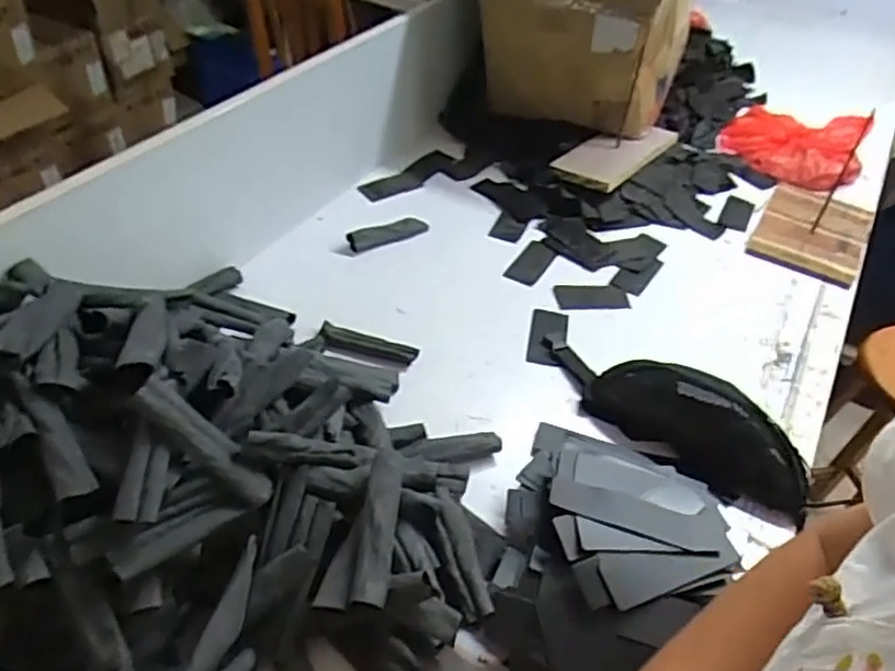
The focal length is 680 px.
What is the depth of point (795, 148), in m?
1.42
